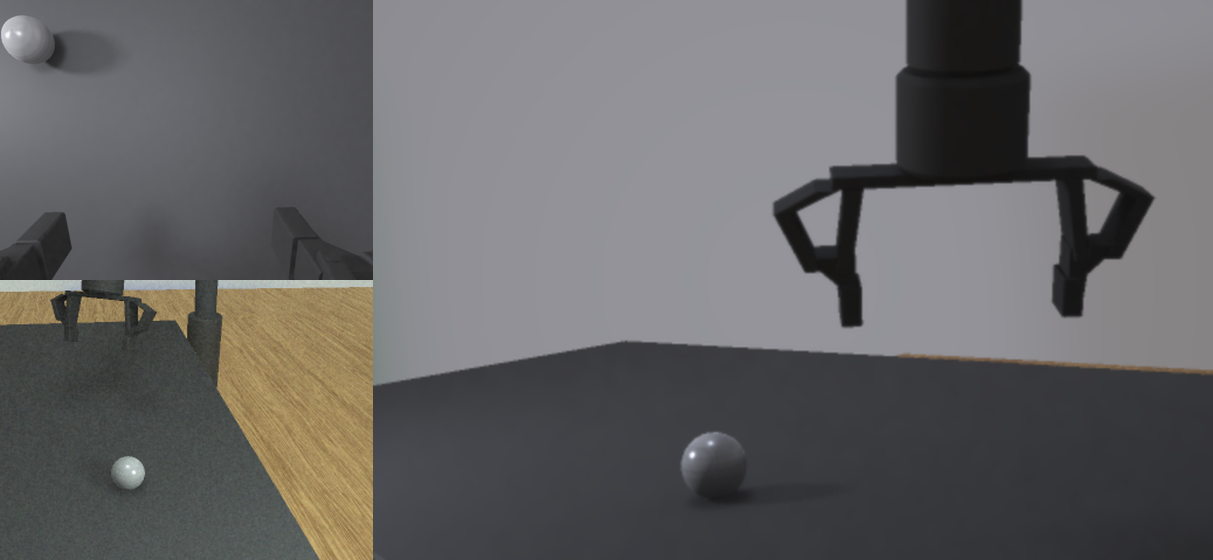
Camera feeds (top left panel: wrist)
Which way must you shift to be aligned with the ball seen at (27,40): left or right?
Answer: Left
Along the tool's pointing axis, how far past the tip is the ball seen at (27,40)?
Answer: 11.7 centimetres
